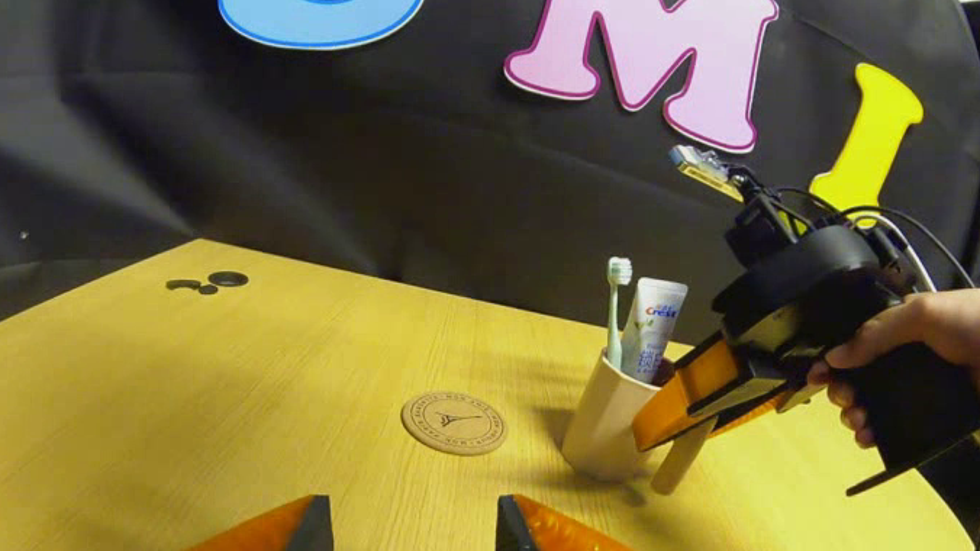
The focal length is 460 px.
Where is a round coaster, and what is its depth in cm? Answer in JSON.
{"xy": [454, 422], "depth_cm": 38.3}
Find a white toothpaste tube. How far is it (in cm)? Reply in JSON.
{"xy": [660, 296], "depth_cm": 32.5}
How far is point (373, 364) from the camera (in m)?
0.46
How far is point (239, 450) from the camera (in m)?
0.30
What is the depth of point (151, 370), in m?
0.35
